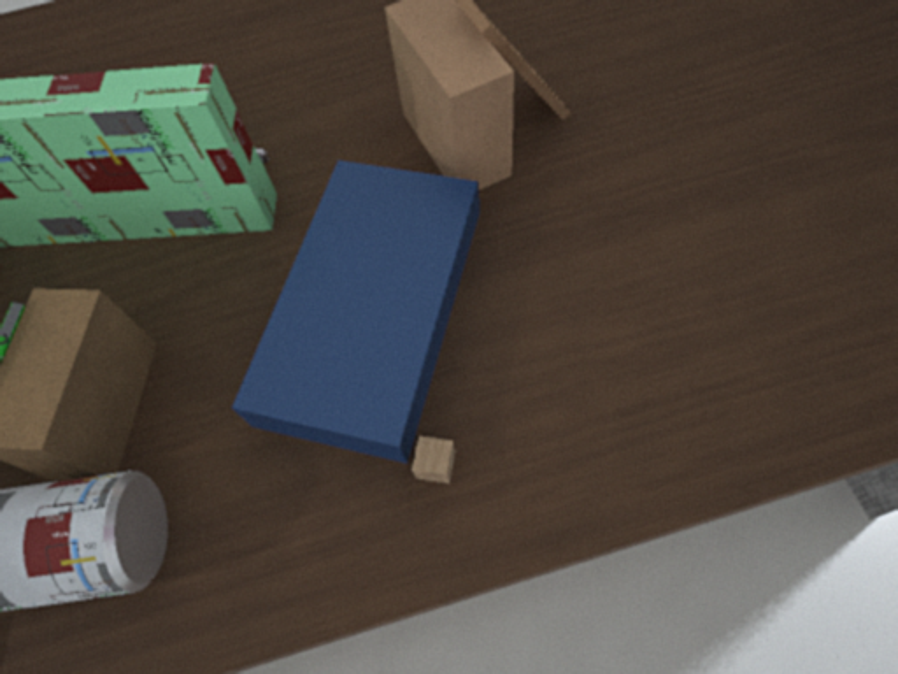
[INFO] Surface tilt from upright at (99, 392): 0°
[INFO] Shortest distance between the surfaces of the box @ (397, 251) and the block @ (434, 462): 0.7 cm
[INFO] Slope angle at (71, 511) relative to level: 11°
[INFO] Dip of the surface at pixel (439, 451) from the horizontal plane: 1°
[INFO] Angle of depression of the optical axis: 63°
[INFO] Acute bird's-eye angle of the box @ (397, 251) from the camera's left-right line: 76°
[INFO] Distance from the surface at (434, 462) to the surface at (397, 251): 16.2 cm
